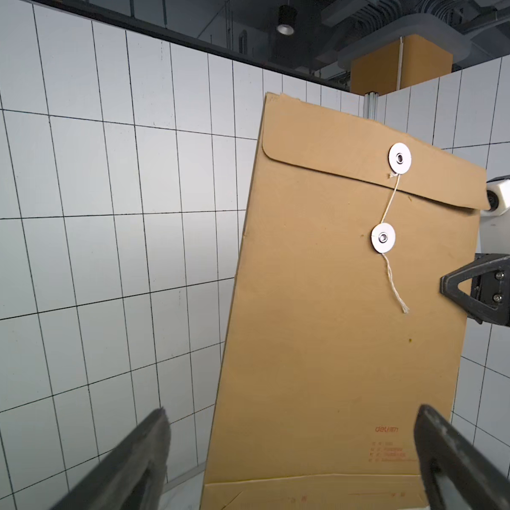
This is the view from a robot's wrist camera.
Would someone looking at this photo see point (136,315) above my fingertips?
yes

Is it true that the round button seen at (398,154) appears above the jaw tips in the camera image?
yes

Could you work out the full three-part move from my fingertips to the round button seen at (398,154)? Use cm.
10.1 right, 5.0 up, 19.5 forward

